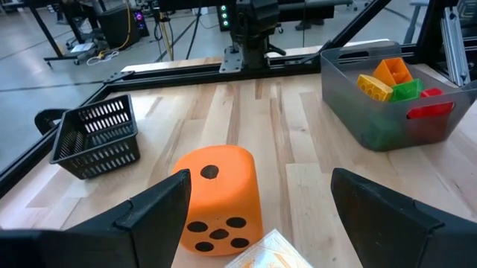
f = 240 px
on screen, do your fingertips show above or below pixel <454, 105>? below
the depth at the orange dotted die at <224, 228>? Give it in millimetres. 207
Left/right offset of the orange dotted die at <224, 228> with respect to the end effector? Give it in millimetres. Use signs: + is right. -24
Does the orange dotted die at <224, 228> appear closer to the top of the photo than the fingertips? no
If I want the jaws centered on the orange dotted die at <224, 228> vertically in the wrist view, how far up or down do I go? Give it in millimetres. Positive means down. +90
